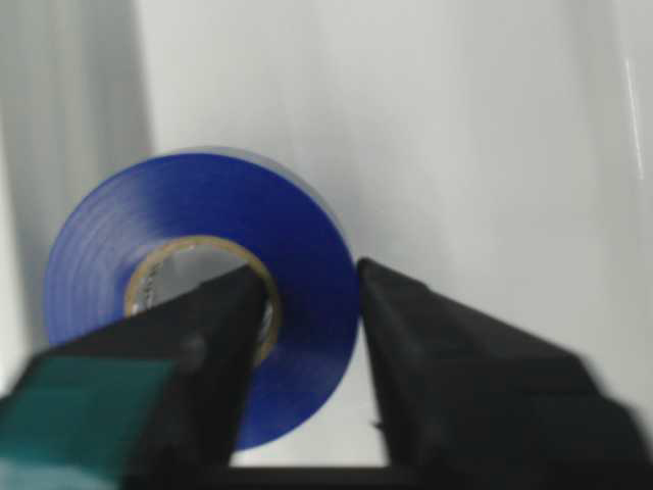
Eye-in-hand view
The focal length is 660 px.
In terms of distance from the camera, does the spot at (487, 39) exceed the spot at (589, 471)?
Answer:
Yes.
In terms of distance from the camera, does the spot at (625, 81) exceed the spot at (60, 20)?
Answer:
Yes.
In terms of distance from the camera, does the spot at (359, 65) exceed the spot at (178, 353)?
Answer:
Yes.
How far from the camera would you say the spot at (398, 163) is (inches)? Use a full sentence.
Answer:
In this image, the depth of the spot at (398, 163) is roughly 8.4 in.
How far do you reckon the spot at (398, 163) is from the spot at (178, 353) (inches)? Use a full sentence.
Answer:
The estimated distance from the spot at (178, 353) to the spot at (398, 163) is 5.4 in.
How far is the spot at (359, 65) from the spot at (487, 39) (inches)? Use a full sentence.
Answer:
In the real scene, the spot at (359, 65) and the spot at (487, 39) are separated by 1.7 in, point to point.
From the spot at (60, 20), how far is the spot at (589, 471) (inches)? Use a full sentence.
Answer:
A straight line from the spot at (60, 20) to the spot at (589, 471) would be 7.0 in long.
